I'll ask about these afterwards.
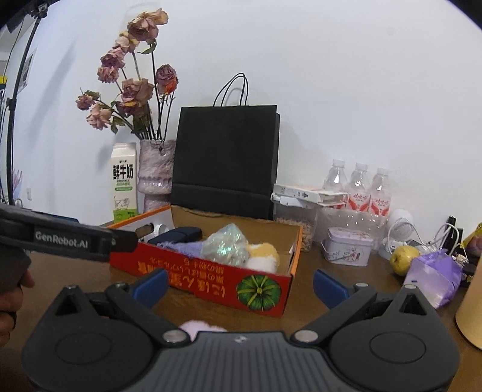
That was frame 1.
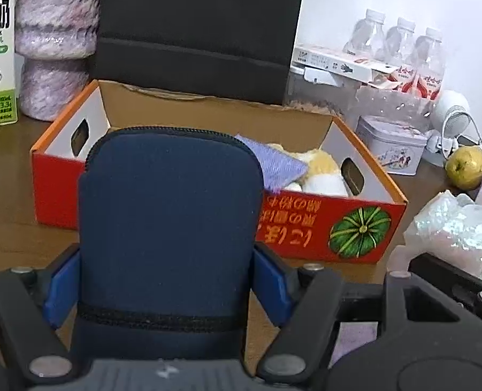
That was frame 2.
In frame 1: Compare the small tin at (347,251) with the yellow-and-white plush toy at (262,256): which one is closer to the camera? The yellow-and-white plush toy
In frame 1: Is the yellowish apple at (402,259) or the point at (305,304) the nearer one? The point at (305,304)
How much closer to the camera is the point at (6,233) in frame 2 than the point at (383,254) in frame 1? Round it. 20 cm
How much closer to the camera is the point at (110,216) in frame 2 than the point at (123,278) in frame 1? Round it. 20 cm
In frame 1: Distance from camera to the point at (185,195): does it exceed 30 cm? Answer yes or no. Yes
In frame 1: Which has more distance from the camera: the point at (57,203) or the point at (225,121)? The point at (57,203)
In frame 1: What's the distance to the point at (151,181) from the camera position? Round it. 54 cm
